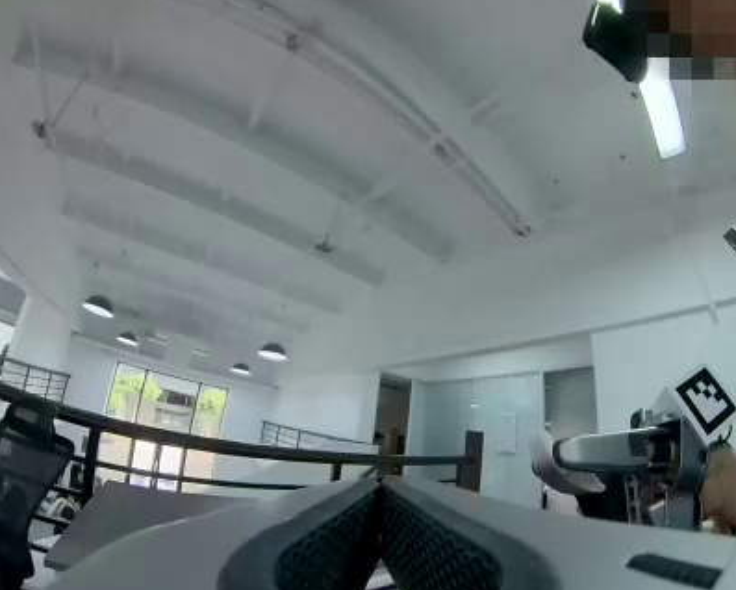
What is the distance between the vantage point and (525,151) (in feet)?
7.759

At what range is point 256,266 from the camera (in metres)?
5.412

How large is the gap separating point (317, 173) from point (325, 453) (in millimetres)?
2851

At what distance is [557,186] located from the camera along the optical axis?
8.510 ft

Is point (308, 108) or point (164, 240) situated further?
point (164, 240)

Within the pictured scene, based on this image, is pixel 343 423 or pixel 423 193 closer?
pixel 423 193

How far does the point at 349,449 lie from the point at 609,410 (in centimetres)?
315.1

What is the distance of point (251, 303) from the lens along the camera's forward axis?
6536 millimetres

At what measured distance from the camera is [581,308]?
2390 millimetres

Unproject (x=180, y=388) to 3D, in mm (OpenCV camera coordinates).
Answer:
(-5500, 2558, 7050)

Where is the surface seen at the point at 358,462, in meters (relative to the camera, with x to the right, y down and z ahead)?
(-0.076, 1.185, 1.764)

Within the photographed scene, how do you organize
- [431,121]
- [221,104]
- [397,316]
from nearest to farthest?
[431,121]
[221,104]
[397,316]

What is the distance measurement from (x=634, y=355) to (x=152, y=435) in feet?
11.747

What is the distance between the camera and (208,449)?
4.201 ft

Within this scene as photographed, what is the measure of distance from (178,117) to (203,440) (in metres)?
3.008

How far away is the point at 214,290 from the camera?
6.184 meters

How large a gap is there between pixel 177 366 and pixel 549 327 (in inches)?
335.30

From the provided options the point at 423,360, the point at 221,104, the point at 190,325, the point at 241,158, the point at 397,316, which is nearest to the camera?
the point at 221,104

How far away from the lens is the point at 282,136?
2.825 m

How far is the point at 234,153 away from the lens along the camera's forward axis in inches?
123.60

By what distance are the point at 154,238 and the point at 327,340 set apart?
4033 mm

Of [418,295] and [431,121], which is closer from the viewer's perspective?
[431,121]

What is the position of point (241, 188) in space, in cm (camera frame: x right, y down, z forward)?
(-172.1, -149.6, 366.5)
